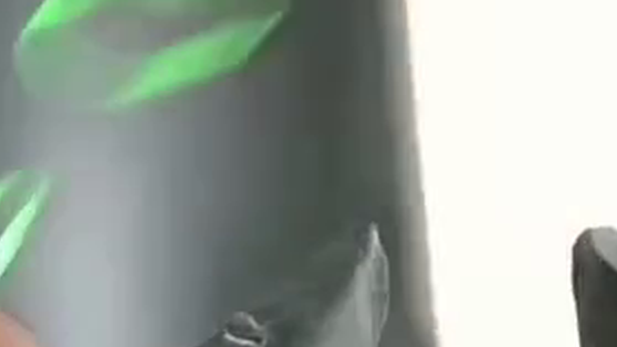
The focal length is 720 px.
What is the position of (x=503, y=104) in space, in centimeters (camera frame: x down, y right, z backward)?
(-2.4, 6.9, -24.8)

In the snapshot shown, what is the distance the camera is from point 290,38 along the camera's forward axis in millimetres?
254

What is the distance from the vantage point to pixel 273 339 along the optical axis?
71 mm

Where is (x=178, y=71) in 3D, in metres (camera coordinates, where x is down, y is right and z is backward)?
(-0.035, -0.043, -0.251)

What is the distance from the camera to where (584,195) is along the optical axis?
244 millimetres

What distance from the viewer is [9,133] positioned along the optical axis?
248mm

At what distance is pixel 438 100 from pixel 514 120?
28mm

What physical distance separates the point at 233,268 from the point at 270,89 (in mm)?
61

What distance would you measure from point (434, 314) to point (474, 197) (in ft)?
0.137

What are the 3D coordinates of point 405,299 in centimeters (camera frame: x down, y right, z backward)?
(4.3, 3.4, -24.5)

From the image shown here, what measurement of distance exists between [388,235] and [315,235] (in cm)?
2.5

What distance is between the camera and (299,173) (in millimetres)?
249

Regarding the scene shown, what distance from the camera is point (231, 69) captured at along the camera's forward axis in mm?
252

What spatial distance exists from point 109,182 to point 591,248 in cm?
18.5

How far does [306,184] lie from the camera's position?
0.815ft

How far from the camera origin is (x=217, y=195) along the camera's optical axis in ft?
0.811

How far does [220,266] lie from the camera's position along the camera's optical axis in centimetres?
24.5
